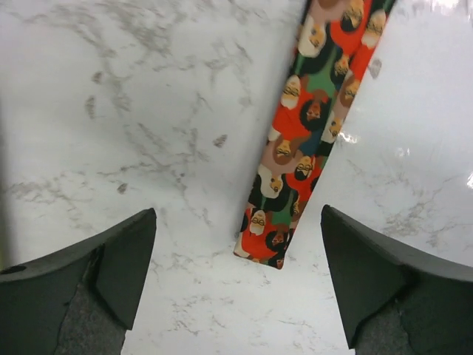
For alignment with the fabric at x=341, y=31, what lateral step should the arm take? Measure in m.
0.056 m right.
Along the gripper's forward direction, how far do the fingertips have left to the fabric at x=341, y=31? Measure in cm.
7.8 cm.
